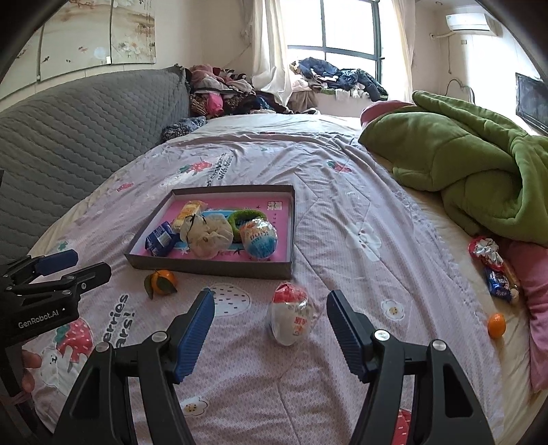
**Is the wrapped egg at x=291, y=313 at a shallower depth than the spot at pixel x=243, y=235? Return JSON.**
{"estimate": true}

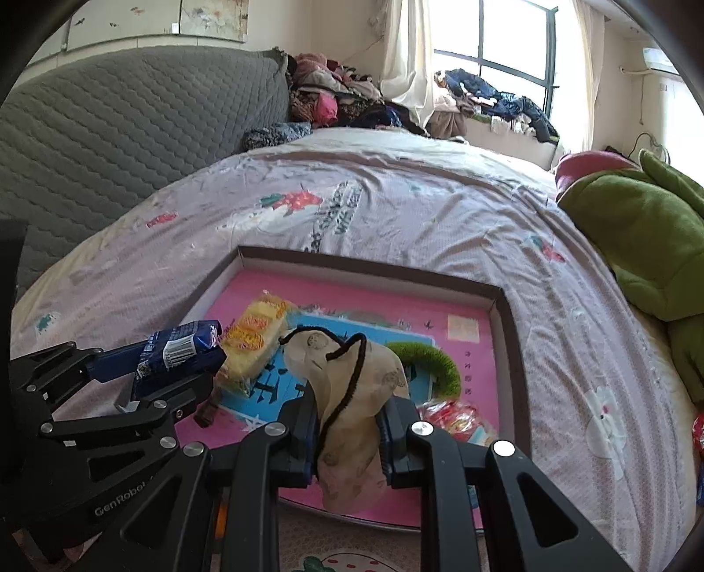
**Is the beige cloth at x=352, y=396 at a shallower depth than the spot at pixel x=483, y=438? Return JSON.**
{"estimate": true}

